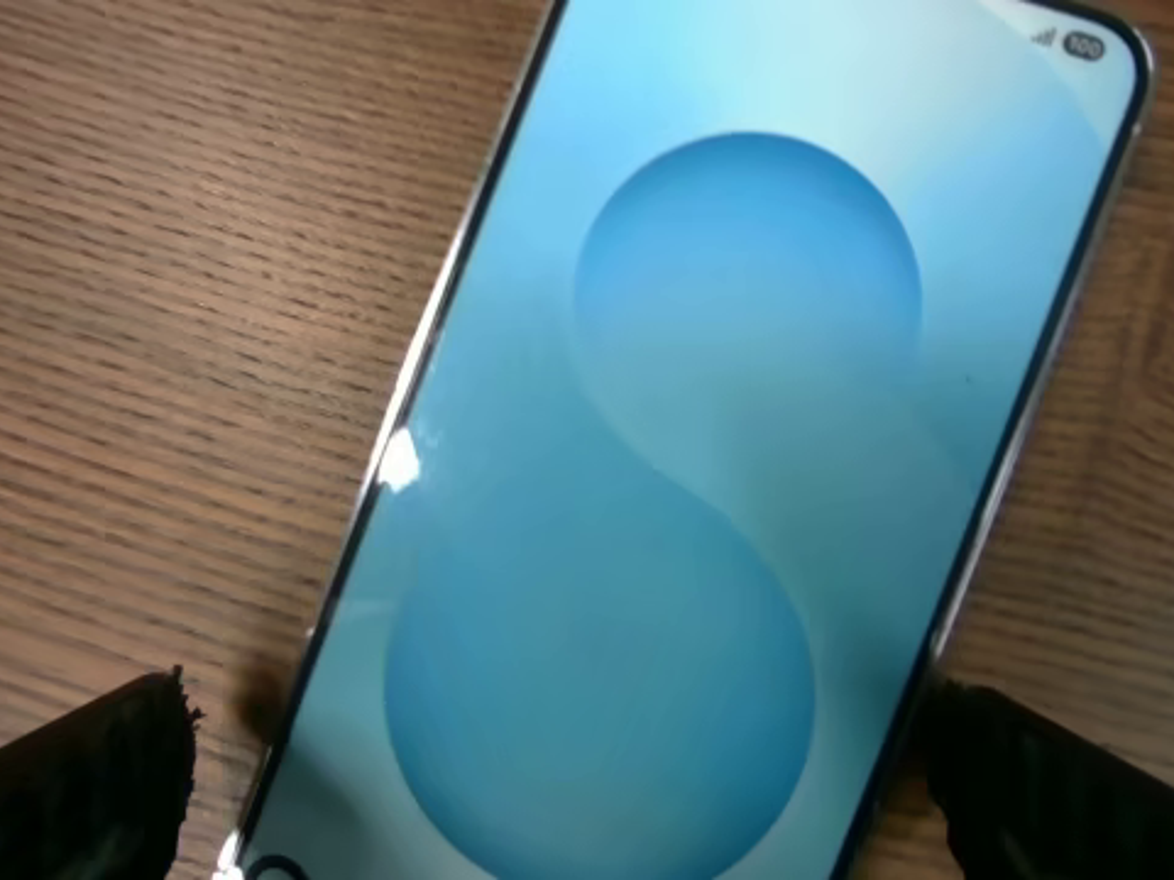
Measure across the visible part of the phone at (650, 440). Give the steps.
Actual span: about 7.2 cm
Opposite edges: (412, 351), (973, 561)
Span in the image = sqrt((973 - 412)^2 + (561 - 351)^2) = 599 px
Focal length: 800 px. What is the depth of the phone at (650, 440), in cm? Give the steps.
Distance = focal length * actual span / span in the image = 800 * 7.2 / 599 = 9.6 cm
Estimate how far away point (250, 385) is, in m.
0.106
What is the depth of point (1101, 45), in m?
0.092
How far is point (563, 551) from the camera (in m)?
0.096
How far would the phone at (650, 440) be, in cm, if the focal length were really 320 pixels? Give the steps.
Distance = focal length * actual span / span in the image = 320 * 7.2 / 599 = 3.8 cm
